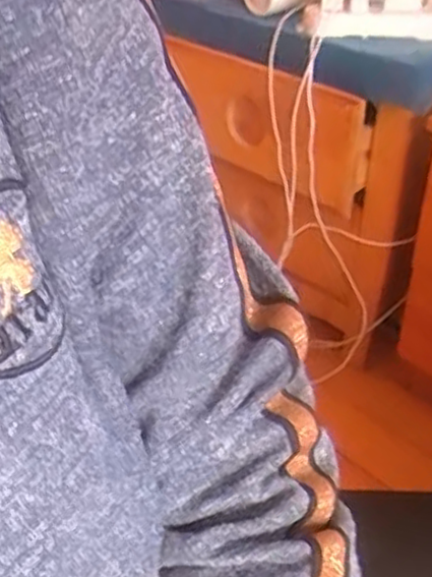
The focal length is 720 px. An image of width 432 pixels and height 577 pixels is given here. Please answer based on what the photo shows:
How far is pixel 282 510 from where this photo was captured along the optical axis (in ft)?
0.893

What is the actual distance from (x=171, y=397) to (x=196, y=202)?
65 millimetres

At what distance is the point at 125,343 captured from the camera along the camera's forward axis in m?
0.231

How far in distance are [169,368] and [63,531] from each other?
6.3 centimetres

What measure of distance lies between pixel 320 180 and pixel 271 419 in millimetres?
777

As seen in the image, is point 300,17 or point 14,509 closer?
point 14,509

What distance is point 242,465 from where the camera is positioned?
0.280 m

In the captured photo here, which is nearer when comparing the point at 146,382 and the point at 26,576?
the point at 26,576

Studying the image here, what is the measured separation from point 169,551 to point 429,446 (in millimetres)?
887

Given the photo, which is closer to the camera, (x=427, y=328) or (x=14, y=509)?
(x=14, y=509)

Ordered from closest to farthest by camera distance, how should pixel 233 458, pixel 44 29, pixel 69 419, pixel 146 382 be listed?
1. pixel 44 29
2. pixel 69 419
3. pixel 146 382
4. pixel 233 458

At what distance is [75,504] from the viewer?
21.0 cm

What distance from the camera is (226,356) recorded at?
26.7 centimetres

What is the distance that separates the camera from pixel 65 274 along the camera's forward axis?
8.08 inches

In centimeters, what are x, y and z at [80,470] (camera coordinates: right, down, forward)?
(-4.0, 5.4, 20.9)

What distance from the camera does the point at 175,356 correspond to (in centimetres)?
23.9

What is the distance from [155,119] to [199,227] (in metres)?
0.038

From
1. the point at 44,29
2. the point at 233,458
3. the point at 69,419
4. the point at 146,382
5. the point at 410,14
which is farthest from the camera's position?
the point at 410,14

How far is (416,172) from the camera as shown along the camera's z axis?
3.046 ft

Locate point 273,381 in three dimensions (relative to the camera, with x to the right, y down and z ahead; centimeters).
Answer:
(2.2, 3.5, 27.3)

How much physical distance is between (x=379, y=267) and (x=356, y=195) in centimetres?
11.7

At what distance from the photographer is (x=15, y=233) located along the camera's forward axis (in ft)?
0.616

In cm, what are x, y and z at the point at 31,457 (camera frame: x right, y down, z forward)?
(-5.1, 4.7, 19.6)
